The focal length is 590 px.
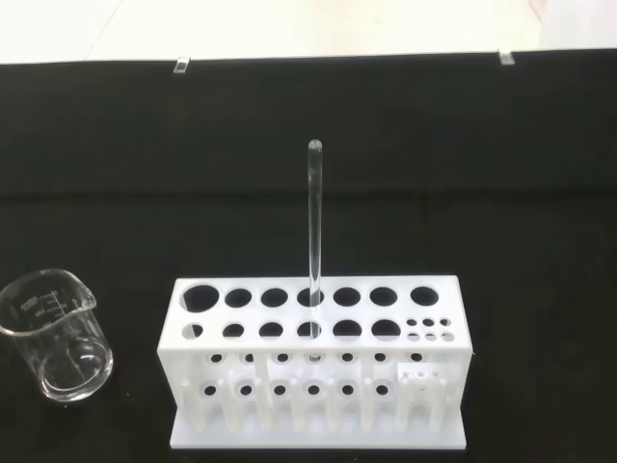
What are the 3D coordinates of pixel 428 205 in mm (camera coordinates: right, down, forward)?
(132, -30, 665)

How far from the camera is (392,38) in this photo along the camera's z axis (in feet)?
8.36

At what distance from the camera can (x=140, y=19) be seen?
9.133 ft

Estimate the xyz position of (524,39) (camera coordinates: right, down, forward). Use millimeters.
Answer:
(893, -808, 2485)

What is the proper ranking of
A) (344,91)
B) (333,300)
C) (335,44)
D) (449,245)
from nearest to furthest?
(333,300), (449,245), (344,91), (335,44)

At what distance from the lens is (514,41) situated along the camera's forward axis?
8.097 feet

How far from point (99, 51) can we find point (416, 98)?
2124 mm

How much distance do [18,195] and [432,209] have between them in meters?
0.49

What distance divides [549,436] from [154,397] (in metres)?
0.32

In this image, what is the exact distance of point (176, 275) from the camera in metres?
0.60

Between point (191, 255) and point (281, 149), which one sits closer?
point (191, 255)

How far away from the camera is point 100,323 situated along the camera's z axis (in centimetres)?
56.5

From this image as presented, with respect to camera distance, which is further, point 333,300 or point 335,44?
point 335,44

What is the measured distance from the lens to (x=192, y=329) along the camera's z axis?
1.488ft

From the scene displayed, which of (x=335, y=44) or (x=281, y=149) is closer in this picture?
(x=281, y=149)

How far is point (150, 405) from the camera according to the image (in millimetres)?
497

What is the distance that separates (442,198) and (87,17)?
260.8 cm

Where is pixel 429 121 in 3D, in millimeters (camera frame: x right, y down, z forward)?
(158, -149, 789)

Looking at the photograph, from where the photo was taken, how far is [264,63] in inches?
36.52

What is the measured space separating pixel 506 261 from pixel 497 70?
395mm

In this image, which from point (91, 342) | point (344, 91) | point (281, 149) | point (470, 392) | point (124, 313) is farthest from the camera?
point (344, 91)

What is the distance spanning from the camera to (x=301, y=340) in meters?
0.43

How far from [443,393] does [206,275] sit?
0.913 ft
